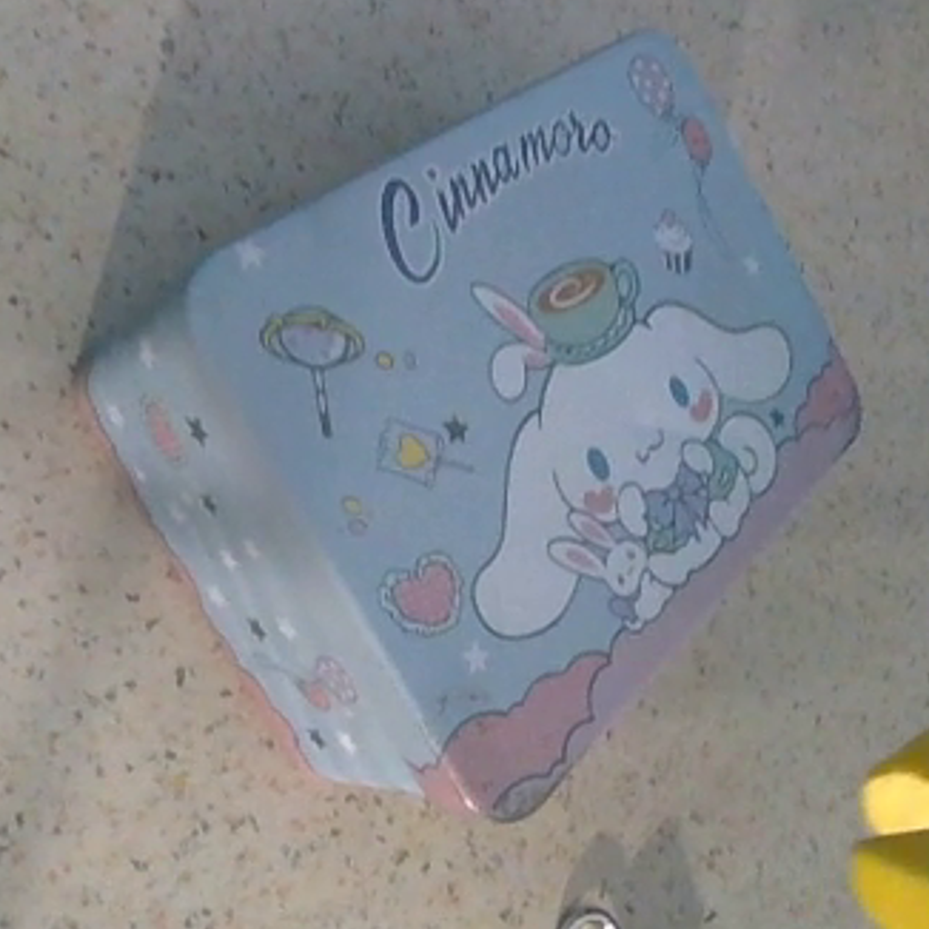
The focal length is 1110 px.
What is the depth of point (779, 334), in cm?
30.0
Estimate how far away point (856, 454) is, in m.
0.433
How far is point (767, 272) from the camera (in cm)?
30.4
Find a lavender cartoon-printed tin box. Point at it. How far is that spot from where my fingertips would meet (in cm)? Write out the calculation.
Where the fingertips would meet: at (416, 748), depth ~ 9.3 cm
Lavender cartoon-printed tin box: at (463, 434), depth ~ 23.3 cm
Ahead = object depth - fingertip depth = 23.3 - 9.3 = 14.0 cm
Right of the fingertips ~ 1.2 cm
Down from the fingertips ~ -1.5 cm
Distance = sqrt(ahead**2 + right**2 + down**2) = sqrt(14.0**2 + 1.2**2 + (-1.5)**2) = 14.1 cm
